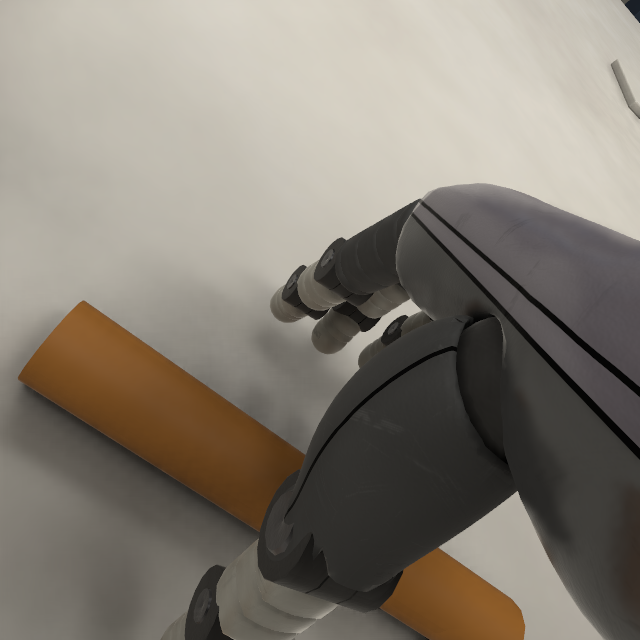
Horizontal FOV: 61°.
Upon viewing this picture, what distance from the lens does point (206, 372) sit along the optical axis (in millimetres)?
212

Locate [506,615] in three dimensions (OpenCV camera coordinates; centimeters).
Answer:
(7.1, 11.2, 20.6)

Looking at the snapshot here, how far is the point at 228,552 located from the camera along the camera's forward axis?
0.184 m

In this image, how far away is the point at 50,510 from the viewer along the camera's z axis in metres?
0.158

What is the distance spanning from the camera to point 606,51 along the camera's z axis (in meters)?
1.235

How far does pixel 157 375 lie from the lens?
165mm

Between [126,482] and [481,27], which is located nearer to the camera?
[126,482]

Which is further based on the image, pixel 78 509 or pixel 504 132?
pixel 504 132

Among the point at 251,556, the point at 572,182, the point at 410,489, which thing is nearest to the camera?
the point at 410,489

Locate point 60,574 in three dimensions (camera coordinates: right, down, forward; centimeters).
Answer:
(-7.3, 7.1, 15.3)

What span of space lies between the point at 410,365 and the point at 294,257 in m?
0.199

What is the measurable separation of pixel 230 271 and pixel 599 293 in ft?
0.639

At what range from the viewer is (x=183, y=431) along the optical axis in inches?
6.48

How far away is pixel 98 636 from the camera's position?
0.151 metres

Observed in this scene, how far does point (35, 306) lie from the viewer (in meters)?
0.183

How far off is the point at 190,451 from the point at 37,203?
0.111m

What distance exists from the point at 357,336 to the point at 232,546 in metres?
0.122

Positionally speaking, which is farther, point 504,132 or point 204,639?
point 504,132

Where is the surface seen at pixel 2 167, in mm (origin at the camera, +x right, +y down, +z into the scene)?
(-116, -56, 199)

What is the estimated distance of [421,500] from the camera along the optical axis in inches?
3.11

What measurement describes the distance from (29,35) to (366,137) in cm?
21.0

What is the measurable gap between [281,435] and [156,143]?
14.5cm

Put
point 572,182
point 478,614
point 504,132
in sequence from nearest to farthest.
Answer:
1. point 478,614
2. point 504,132
3. point 572,182
